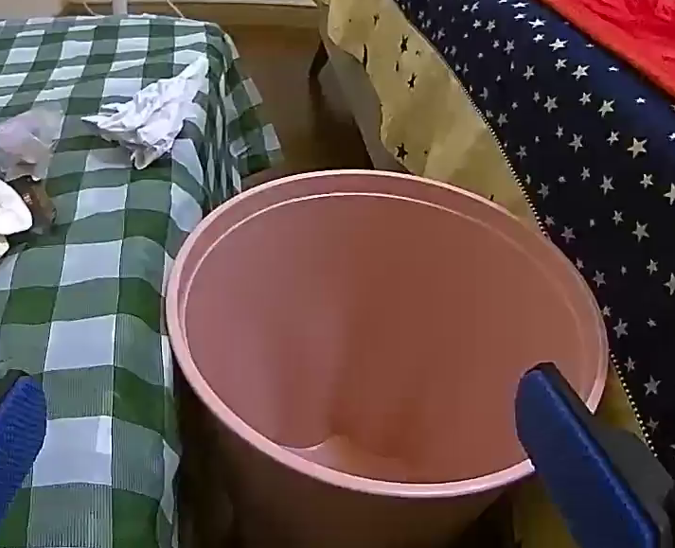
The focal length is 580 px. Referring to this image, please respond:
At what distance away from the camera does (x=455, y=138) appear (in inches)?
19.09

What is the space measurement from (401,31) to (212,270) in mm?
440

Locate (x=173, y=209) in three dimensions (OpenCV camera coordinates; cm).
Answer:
(-9.7, -3.8, 33.4)

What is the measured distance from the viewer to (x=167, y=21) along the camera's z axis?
1.894 feet

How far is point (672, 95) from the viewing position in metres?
0.283

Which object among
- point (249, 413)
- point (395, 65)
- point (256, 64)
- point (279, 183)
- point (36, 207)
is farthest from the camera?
point (256, 64)

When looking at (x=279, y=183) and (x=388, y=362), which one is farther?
(x=388, y=362)

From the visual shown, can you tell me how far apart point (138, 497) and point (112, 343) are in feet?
0.243

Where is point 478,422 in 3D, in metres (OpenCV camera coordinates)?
(0.109, 0.115, 0.430)

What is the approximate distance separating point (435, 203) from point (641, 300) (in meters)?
0.173

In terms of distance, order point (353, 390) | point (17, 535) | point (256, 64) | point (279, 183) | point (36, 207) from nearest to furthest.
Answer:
point (17, 535)
point (36, 207)
point (279, 183)
point (353, 390)
point (256, 64)

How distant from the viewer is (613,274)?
31.2 centimetres

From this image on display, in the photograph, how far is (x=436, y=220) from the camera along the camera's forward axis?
41.6 cm

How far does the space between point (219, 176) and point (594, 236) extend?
0.308 metres

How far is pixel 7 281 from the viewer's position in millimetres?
270

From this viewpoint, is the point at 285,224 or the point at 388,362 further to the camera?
the point at 388,362

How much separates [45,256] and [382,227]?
236 millimetres

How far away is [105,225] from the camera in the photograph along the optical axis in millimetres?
308

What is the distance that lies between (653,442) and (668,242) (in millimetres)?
102

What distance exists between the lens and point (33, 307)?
25.9 cm

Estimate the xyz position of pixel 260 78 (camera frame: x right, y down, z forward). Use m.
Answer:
(-0.183, -0.476, 1.353)

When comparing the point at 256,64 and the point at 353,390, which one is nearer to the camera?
the point at 353,390

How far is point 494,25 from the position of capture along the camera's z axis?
0.435 meters
